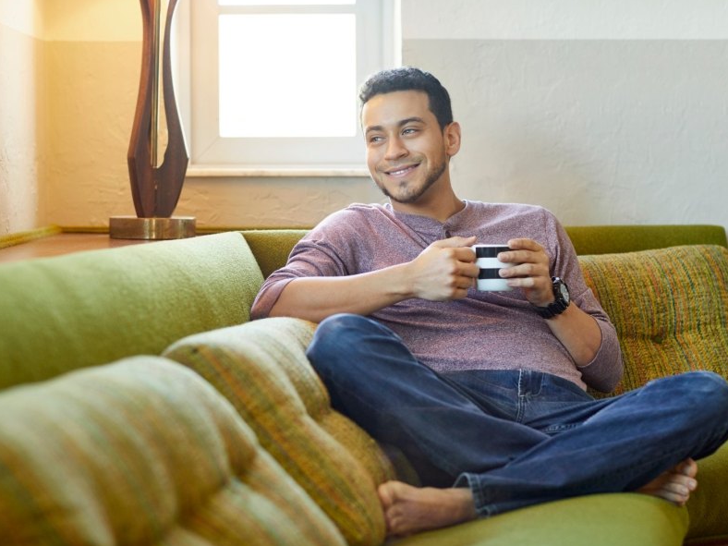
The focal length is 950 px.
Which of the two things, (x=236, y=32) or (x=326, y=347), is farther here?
(x=236, y=32)

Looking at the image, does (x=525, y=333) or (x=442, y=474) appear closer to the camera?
(x=442, y=474)

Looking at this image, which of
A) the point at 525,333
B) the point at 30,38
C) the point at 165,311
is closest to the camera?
the point at 165,311

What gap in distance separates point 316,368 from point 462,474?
28 centimetres

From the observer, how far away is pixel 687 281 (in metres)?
2.39

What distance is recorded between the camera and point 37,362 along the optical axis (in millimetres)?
1033

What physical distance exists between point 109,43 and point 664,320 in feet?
5.80

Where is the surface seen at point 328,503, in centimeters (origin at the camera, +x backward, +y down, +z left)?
(-124, 30, 5)

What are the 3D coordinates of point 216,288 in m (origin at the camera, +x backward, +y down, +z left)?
(-1.70, 0.03, 0.26)

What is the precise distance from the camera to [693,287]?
7.82 ft

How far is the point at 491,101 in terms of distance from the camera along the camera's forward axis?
280 cm

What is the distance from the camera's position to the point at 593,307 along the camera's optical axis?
2016mm

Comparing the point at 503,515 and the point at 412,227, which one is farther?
the point at 412,227

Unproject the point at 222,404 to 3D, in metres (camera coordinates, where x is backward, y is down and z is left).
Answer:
(-1.07, 0.15, 0.16)

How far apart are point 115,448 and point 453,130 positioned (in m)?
1.56

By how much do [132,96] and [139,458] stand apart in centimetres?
212

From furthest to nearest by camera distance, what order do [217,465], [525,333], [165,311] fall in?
[525,333]
[165,311]
[217,465]

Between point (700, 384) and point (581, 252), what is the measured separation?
3.37ft

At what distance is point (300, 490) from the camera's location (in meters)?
1.15

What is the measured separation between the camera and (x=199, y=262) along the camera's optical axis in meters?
1.67

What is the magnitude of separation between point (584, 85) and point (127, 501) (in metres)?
2.29

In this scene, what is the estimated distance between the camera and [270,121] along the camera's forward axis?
3067 mm

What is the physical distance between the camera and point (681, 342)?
7.70 ft
